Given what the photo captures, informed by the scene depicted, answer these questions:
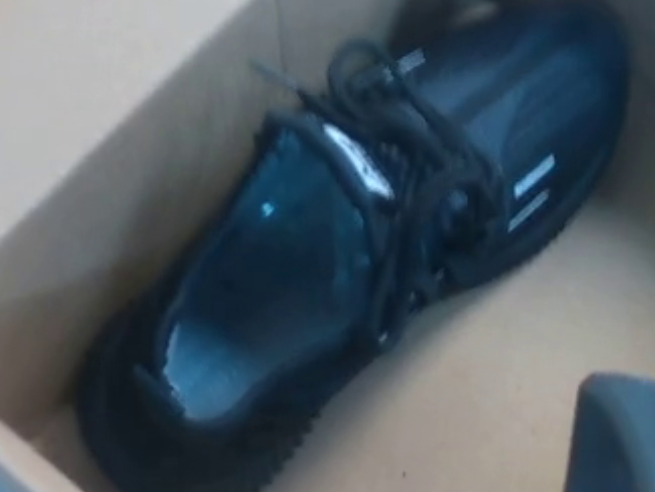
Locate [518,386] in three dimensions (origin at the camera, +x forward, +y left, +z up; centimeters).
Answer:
(48.3, -7.3, -5.4)

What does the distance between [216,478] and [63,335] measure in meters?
0.077

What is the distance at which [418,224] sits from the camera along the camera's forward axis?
0.435 m

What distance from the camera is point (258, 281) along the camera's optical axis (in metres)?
0.460

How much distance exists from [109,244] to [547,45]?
7.67 inches

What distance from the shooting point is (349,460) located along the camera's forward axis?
46.6cm

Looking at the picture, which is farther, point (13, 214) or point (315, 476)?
point (315, 476)

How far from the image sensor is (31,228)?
37.8cm

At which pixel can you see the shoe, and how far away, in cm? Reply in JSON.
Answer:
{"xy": [371, 240], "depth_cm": 43.4}

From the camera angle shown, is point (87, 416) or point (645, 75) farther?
point (645, 75)

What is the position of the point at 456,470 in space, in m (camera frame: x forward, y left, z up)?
(0.465, -0.047, -0.084)

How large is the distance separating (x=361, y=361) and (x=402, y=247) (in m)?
0.049

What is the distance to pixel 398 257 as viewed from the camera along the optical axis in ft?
1.447

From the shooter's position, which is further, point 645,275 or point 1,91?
point 645,275

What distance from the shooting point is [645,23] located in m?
0.513

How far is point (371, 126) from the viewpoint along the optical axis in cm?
44.9

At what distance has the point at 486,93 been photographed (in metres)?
0.477

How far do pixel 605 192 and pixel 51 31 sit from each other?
23.9cm
